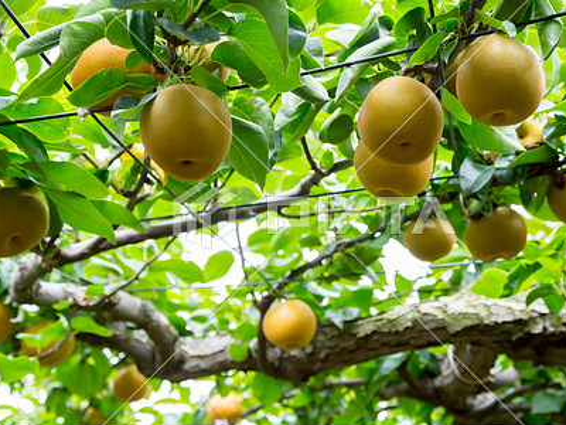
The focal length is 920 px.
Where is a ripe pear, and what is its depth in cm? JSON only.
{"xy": [187, 131], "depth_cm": 85.8}
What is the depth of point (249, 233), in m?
1.701
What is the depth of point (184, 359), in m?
1.915
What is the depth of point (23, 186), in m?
1.061
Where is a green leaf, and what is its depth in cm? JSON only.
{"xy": [57, 31], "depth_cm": 88.8}
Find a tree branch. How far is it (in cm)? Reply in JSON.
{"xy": [191, 223], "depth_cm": 139.3}
